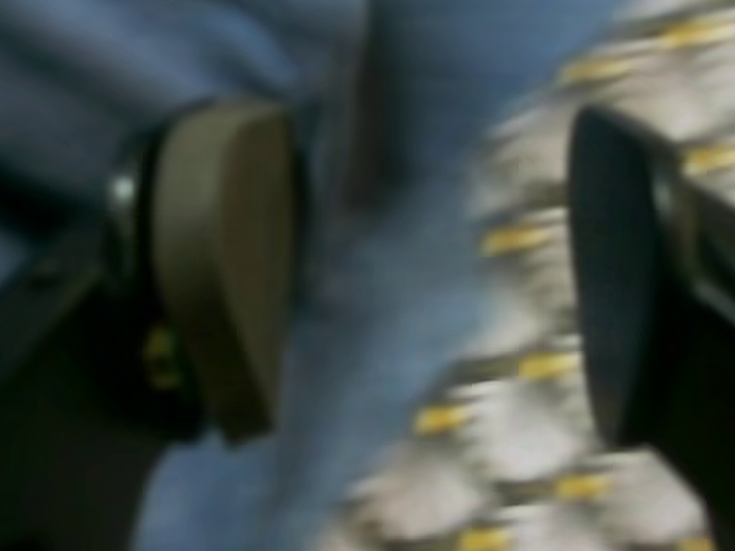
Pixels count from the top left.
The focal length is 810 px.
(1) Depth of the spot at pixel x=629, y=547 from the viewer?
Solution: 183 mm.
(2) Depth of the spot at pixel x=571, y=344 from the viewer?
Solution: 174 mm.
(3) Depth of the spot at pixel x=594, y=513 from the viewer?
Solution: 180 mm.
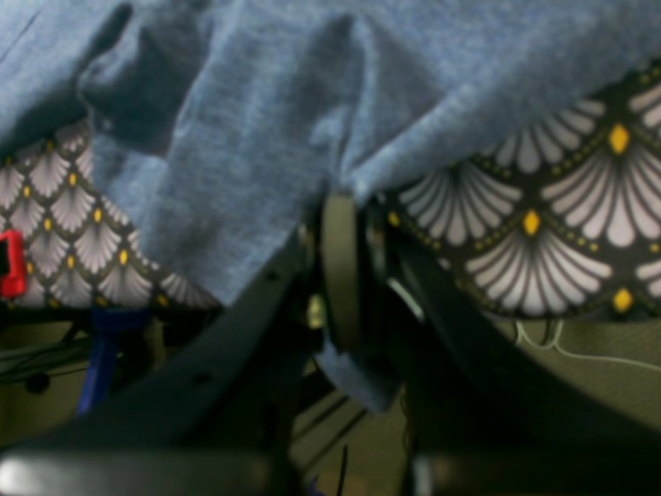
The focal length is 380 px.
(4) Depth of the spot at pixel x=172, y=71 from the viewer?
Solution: 153 mm.
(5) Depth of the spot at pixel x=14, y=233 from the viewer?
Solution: 198 mm.
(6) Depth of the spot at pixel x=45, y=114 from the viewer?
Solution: 189 mm.
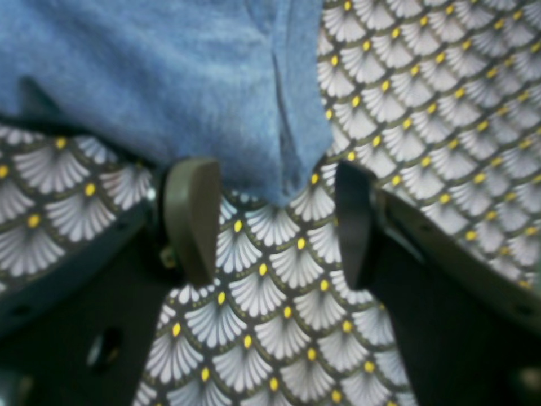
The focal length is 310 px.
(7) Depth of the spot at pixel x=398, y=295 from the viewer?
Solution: 78 mm.
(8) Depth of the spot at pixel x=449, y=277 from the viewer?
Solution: 61 mm.
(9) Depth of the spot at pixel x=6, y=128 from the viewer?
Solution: 150 mm.
